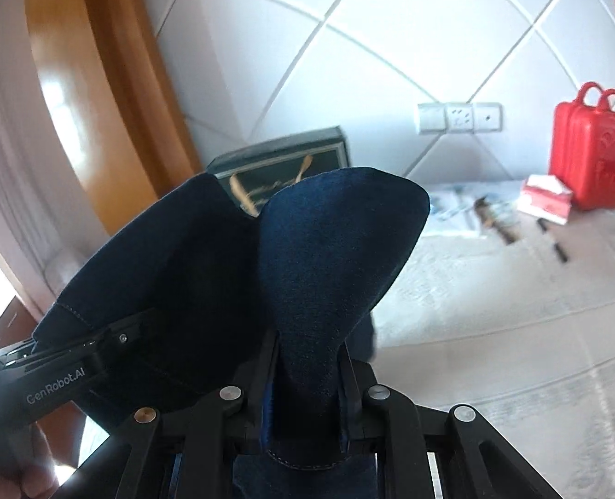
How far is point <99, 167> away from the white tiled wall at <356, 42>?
~0.776 m
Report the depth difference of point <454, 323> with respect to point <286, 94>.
Depth difference is -0.329 m.
